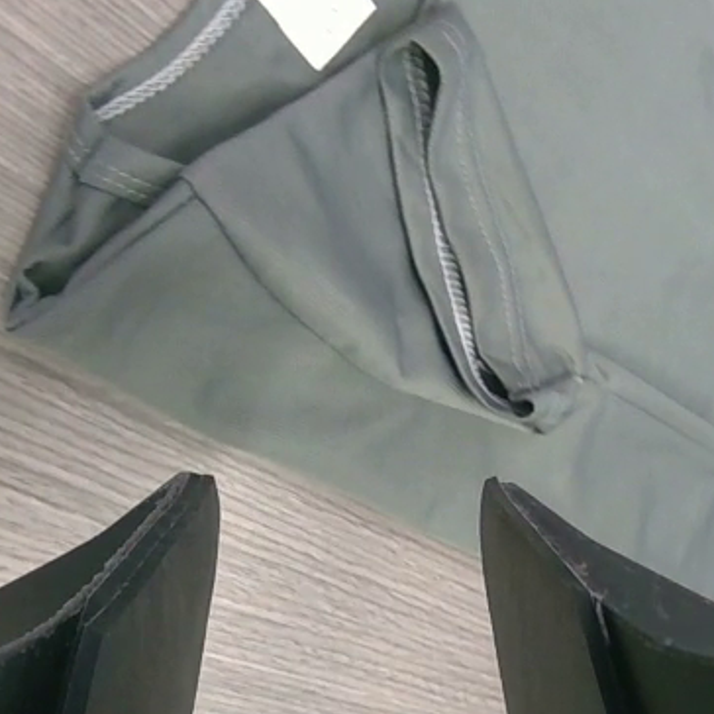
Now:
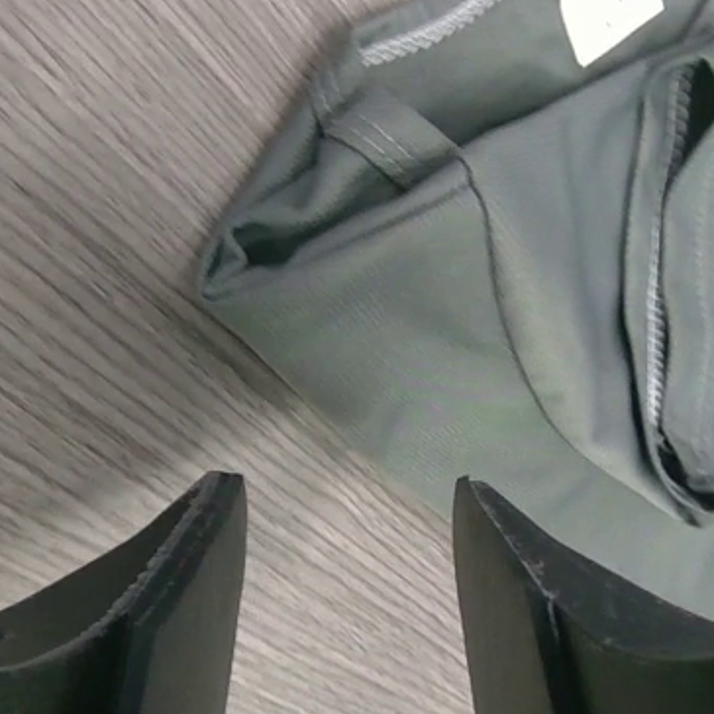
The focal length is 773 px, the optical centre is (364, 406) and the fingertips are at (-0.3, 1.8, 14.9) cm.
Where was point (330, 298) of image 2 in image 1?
[111, 309]
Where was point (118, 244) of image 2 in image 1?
out of view
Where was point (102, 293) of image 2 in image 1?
out of view
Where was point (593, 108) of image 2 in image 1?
[324, 104]
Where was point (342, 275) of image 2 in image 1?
[111, 289]
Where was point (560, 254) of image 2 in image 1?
[304, 231]
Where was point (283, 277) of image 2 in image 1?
[65, 300]
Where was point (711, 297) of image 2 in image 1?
[495, 233]
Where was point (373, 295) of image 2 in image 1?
[146, 298]
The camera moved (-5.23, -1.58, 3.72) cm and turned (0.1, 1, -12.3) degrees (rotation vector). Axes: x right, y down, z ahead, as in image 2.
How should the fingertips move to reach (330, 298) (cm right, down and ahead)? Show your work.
Match in image 1: (111, 309)
Lens distortion: small
Without the rotation = (111, 309) rotated by (-0.1, -1, 12.3) degrees = (123, 256)
Shift in x = 123 - 330 = -207 px
Pixels from centre = 123 - 364 = -241 px
Depth = (focal length * move right - pixels from centre * move ahead) / shift = (773 * (-5.23) - (-241) * 3.72) / (-207) = (-4042.79 - (-896.52)) / (-207) = -3146.27 / (-207) = 15.2 cm
Right of the camera = (x - centre x) * depth / focal length = (330 - 364) * 15.2 / 773 = -0.7 cm
Down from the camera = (y - centre y) * depth / focal length = (298 - 406) * 15.2 / 773 = -2.1 cm
Offset = (right, down, depth) - fingertips = (-0.7, -2.1, 15.2) - (-0.3, 1.8, 14.9) = (-0.4, -3.9, 0.3) cm
Between the fingers? no
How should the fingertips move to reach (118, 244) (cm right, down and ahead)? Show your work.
Match in image 1: out of view, so can't triangulate
Depth by eye ~ 14.4 cm
Right of the camera = (x - centre x) * depth / focal length = (118 - 364) * 14.4 / 773 = -4.6 cm
Down from the camera = (y - centre y) * depth / focal length = (244 - 406) * 14.4 / 773 = -3.0 cm
Offset = (right, down, depth) - fingertips = (-4.6, -3.0, 14.4) - (-0.3, 1.8, 14.9) = (-4.3, -4.8, -0.5) cm
Between the fingers? no
